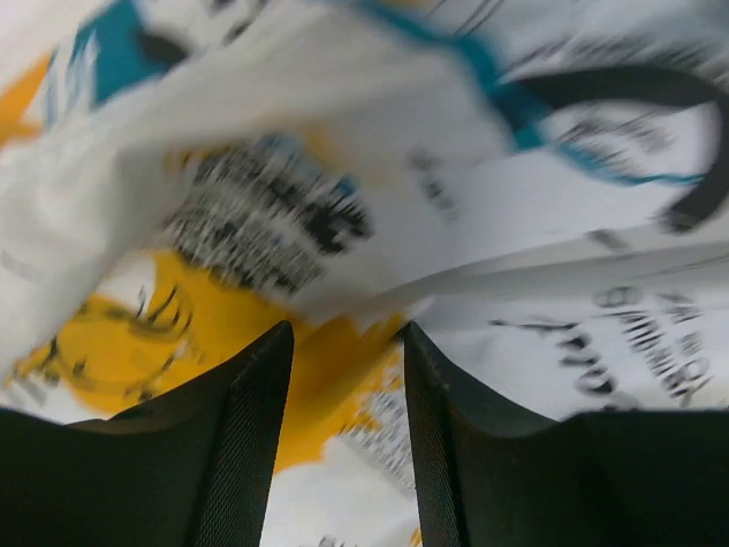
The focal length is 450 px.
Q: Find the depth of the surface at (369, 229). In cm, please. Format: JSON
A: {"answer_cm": 12.3}
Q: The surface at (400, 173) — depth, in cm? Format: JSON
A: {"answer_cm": 11.5}
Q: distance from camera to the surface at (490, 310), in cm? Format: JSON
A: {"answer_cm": 13.4}
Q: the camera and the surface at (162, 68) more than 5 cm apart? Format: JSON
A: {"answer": true}
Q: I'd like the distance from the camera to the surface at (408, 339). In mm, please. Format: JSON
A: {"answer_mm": 130}
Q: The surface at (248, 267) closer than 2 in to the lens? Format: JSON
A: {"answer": false}
